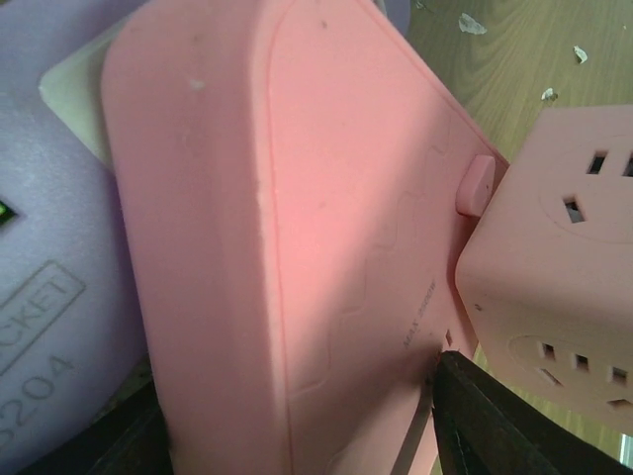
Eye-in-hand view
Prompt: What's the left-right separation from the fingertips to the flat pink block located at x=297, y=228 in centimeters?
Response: Maybe 0.3 centimeters to the left.

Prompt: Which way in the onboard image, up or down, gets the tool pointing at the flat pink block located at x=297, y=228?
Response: The gripper should go up.

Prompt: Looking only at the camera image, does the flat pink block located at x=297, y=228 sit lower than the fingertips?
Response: No.

